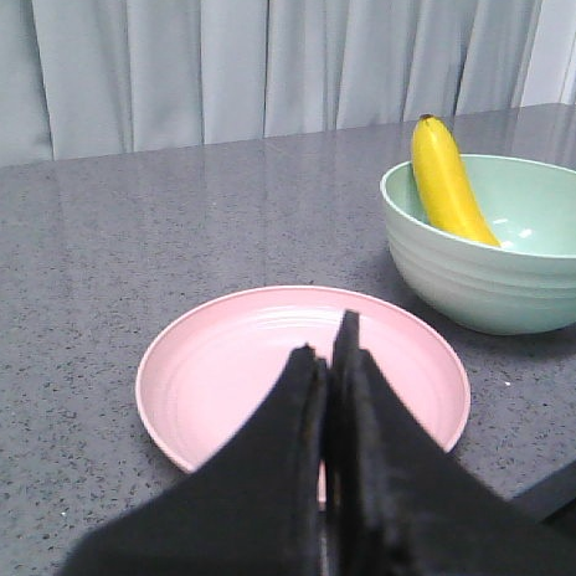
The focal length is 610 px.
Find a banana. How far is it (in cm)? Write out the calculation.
Pixel: (440, 174)
Edges: (421, 198), (467, 178)
Size in the image = sqrt((467 - 421)^2 + (198 - 178)^2) = 50 px
Actual size ≈ 4.0 cm
Distance = focal length * actual size / size in the image = 610 * 4.0 / 50 = 48.8 cm
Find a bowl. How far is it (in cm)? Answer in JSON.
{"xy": [572, 231], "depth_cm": 50.7}
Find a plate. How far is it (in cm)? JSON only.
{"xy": [207, 370], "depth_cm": 38.9}
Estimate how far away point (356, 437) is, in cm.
8.7
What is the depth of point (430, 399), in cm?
36.8
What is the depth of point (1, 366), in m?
0.391
